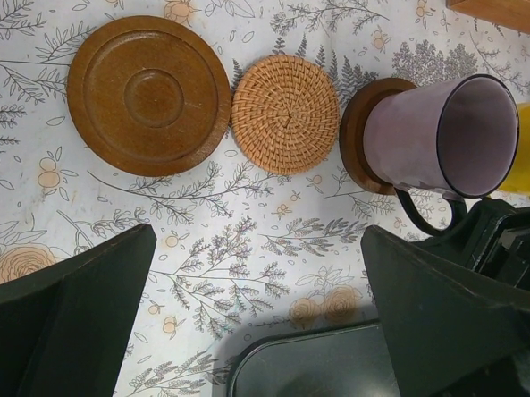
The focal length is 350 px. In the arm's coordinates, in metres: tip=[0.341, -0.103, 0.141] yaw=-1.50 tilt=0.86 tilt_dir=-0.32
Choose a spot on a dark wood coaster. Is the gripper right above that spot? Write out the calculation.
Dark wood coaster: pixel (149, 97)
Where the gripper would land: (191, 196)
Offset right in the picture ≈ -0.029 m
Offset up in the picture ≈ 0.072 m
Picture right, in the arm's axes = (cos(yaw), sin(yaw)) = (cos(-1.50), sin(-1.50)) = (0.071, -0.997)
Picture up, in the arm's axes = (-sin(yaw), cos(yaw)) = (0.997, 0.071)
Move = offset right · picture right + offset up · picture up = -0.029 · (0.071, -0.997) + 0.072 · (0.997, 0.071) = (0.070, 0.034) m
Target = tip + move = (0.341, -0.103) + (0.070, 0.034) = (0.411, -0.069) m
Length of the move = √(0.070² + 0.034²) = 0.078 m
Lined up (within 0.02 m)? 0.078 ≥ 0.02, so no
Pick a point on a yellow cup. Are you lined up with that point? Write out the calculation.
Yellow cup: pixel (528, 177)
Where the gripper would land: (191, 196)
Offset right in the picture ≈ 0.267 m
Offset up in the picture ≈ 0.013 m
Picture right, in the arm's axes = (cos(yaw), sin(yaw)) = (cos(-1.50), sin(-1.50)) = (0.071, -0.997)
Picture up, in the arm's axes = (-sin(yaw), cos(yaw)) = (0.997, 0.071)
Move = offset right · picture right + offset up · picture up = 0.267 · (0.071, -0.997) + 0.013 · (0.997, 0.071) = (0.032, -0.265) m
Target = tip + move = (0.341, -0.103) + (0.032, -0.265) = (0.373, -0.368) m
Length of the move = √(0.032² + (-0.265)²) = 0.267 m
Lined up (within 0.02 m)? 0.267 ≥ 0.02, so no
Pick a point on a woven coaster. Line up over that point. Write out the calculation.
Woven coaster: pixel (286, 104)
Where the gripper would land: (191, 196)
Offset right in the picture ≈ 0.077 m
Offset up in the picture ≈ 0.074 m
Picture right, in the arm's axes = (cos(yaw), sin(yaw)) = (cos(-1.50), sin(-1.50)) = (0.071, -0.997)
Picture up, in the arm's axes = (-sin(yaw), cos(yaw)) = (0.997, 0.071)
Move = offset right · picture right + offset up · picture up = 0.077 · (0.071, -0.997) + 0.074 · (0.997, 0.071) = (0.079, -0.072) m
Target = tip + move = (0.341, -0.103) + (0.079, -0.072) = (0.420, -0.175) m
Length of the move = √(0.079² + (-0.072)²) = 0.107 m
Lined up before the move (within 0.02 m)? 0.107 ≥ 0.02, so no
